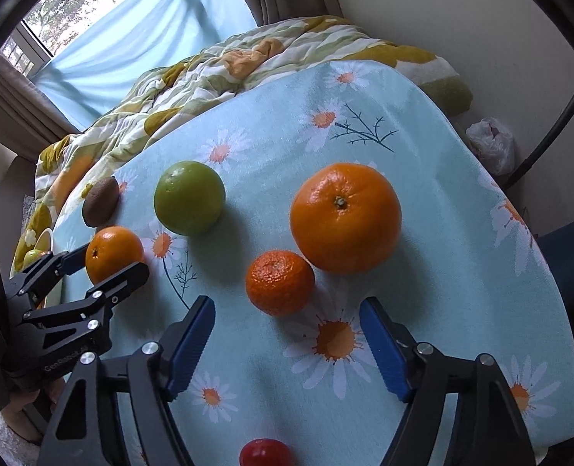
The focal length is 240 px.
Please report the distance between the lens and the small mandarin at 280,283. I need it in cm. Roughly is fine. Reply in plain English. The small mandarin at 280,283 has a depth from the camera of 11 centimetres.
what's the real distance the small mandarin at 280,283 to point 448,111
I need it in cm. Roughly is fine. Reply in plain English. As the crow flies, the small mandarin at 280,283 to point 448,111 is 44 centimetres.
Looking at this photo, what's the depth of point 389,418? I need it in cm. Roughly is fine. Reply in plain English. Relative to the camera, point 389,418 sits at a depth of 9 centimetres.
Guess how far point 288,258 is from the lens. I need it in cm. Roughly is fine. Reply in plain English. The depth of point 288,258 is 12 centimetres.
